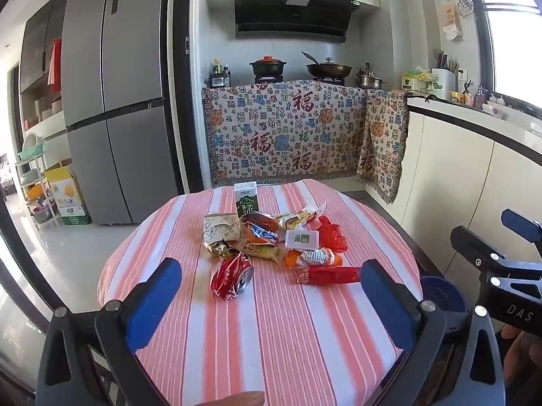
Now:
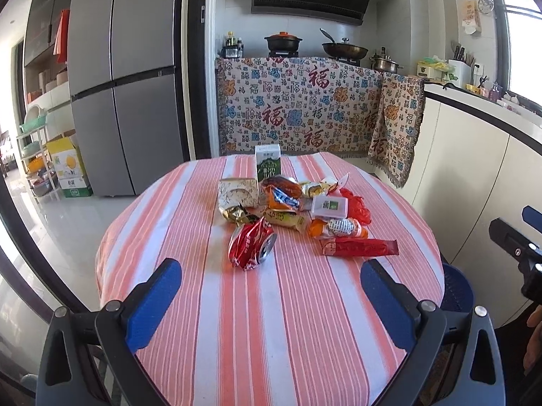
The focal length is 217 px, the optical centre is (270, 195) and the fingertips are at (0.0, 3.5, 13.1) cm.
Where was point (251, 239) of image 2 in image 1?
[230, 272]
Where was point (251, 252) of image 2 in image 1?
[230, 284]
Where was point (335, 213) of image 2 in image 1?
[307, 245]
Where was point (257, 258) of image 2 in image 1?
[235, 289]
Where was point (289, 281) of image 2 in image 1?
[265, 309]
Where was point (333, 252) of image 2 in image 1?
[306, 281]
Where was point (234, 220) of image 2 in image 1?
[217, 254]
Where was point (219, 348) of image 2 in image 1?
[203, 367]
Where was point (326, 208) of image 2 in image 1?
[298, 241]
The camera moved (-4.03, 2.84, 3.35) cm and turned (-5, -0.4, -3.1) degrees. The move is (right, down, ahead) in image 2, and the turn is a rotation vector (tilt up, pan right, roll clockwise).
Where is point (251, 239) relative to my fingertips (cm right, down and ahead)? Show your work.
Same point in image 1: (230, 272)
Lens distortion: too large to triangulate
Depth ≈ 28.6 cm
Right of the camera ≈ -2.5 cm
Down from the camera ≈ 6.0 cm
From the fingertips = (right, down, depth) − fingertips = (-2.5, 6.0, 28.6) − (0.0, 3.5, 13.1) = (-2.5, 2.5, 15.5) cm
Between the fingers? no
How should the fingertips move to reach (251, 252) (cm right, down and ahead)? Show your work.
Same point in image 1: (230, 284)
Lens distortion: too large to triangulate
Depth ≈ 28.1 cm
Right of the camera ≈ -2.5 cm
Down from the camera ≈ 7.6 cm
From the fingertips = (right, down, depth) − fingertips = (-2.5, 7.6, 28.1) − (0.0, 3.5, 13.1) = (-2.5, 4.1, 15.0) cm
Between the fingers? no
